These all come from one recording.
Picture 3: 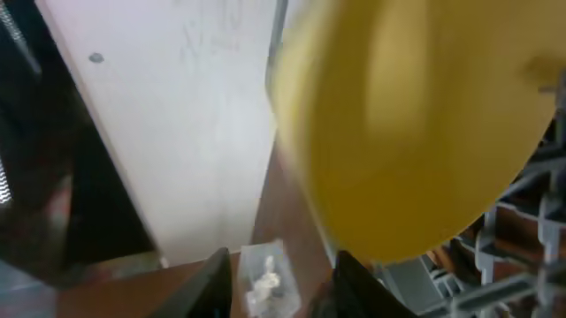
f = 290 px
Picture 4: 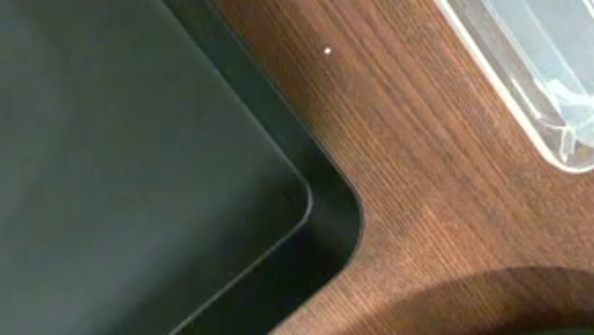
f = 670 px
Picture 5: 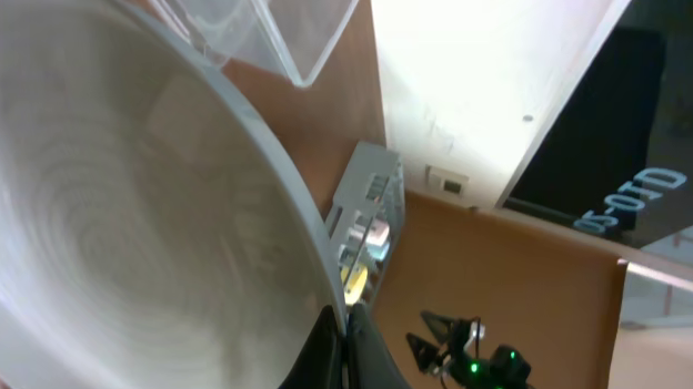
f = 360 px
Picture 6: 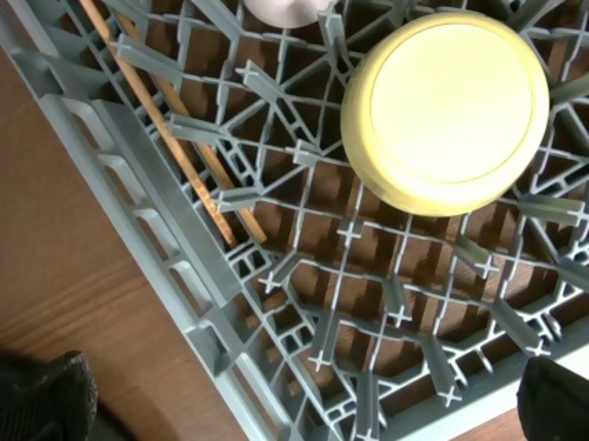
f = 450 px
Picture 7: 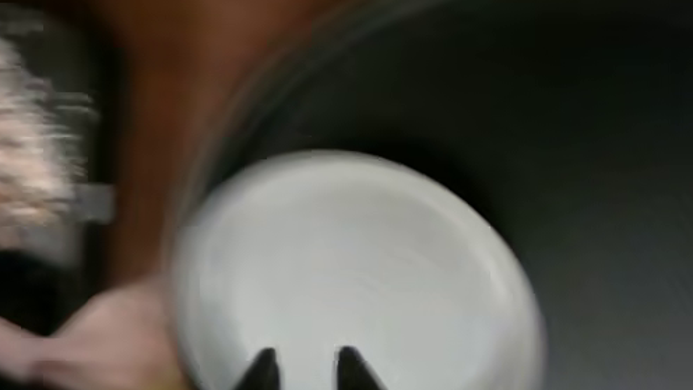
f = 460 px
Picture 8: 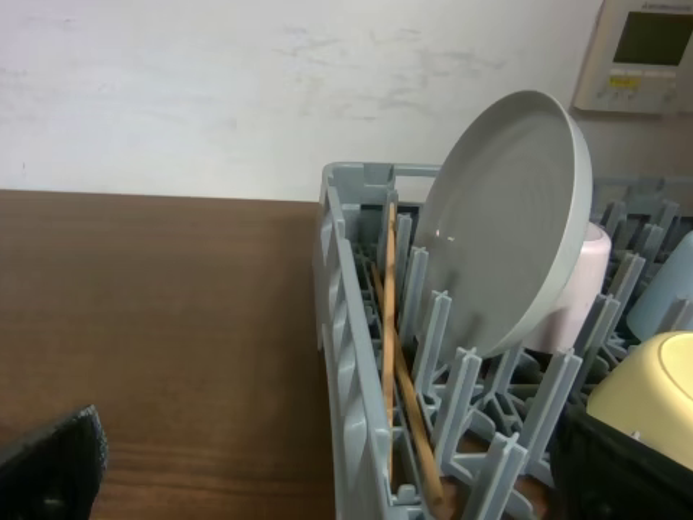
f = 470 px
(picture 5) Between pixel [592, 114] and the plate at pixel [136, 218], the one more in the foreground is the plate at pixel [136, 218].
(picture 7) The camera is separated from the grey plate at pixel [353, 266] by 23.4 cm.
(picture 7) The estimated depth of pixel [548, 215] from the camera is 21.6 cm.
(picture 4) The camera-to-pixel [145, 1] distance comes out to 26.1 cm.
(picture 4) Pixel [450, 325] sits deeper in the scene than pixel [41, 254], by 5.3 cm.
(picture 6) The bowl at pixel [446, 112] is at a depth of 22.9 cm.
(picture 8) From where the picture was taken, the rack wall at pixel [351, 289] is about 26.4 cm away.
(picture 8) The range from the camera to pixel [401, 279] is 39.6 cm.
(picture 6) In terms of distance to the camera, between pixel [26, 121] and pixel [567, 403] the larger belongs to pixel [26, 121].
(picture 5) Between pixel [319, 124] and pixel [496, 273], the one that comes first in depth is pixel [319, 124].
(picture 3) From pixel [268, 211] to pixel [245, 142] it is 26.7 cm.
